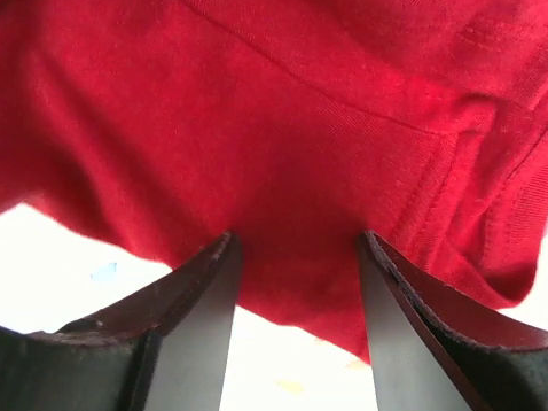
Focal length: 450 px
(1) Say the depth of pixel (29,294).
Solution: 15.7 cm
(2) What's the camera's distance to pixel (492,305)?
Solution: 16.4 cm
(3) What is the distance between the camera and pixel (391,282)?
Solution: 9.8 cm
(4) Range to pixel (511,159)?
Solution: 13.5 cm
